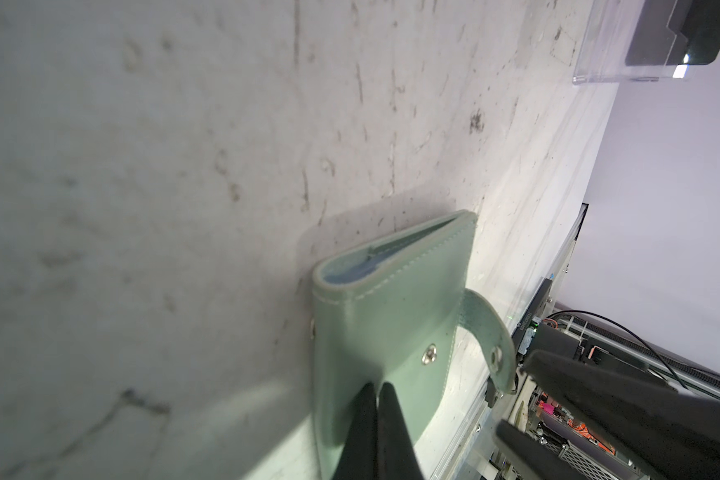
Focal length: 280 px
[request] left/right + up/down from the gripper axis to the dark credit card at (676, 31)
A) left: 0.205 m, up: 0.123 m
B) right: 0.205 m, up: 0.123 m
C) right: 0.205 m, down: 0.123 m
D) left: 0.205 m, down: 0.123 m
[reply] B
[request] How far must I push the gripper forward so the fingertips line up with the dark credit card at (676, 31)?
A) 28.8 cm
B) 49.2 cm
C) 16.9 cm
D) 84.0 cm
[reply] C
